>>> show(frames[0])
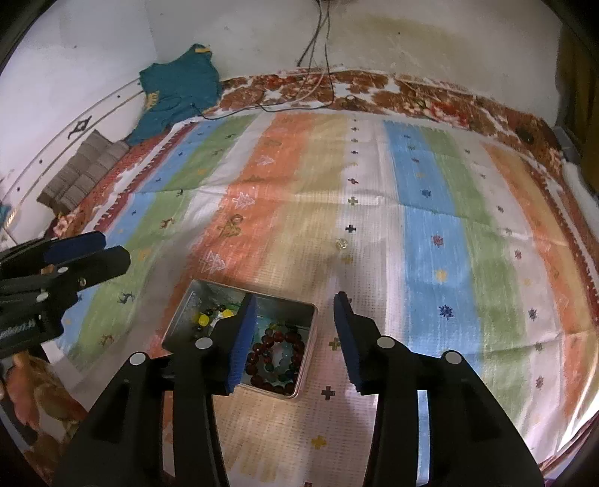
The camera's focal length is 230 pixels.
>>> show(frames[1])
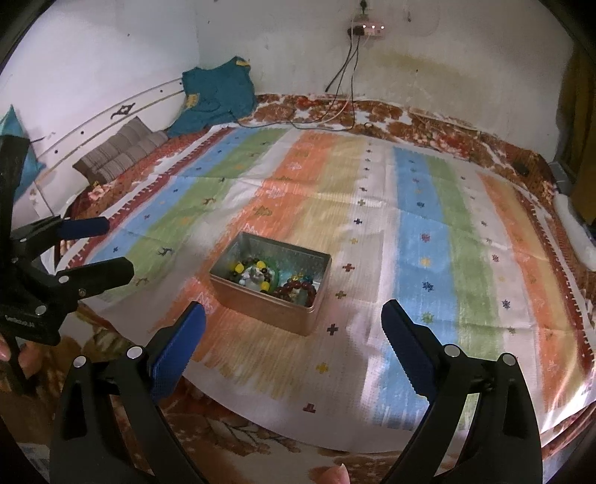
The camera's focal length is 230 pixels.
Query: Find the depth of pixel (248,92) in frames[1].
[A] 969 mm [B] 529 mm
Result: A
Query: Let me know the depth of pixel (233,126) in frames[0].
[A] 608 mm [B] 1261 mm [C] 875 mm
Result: A
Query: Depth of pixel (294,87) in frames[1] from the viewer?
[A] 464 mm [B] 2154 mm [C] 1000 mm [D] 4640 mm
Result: C
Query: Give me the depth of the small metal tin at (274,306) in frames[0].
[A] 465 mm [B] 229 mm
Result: B
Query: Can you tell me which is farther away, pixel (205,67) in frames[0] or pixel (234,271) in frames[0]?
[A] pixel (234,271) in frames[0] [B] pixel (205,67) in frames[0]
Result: B
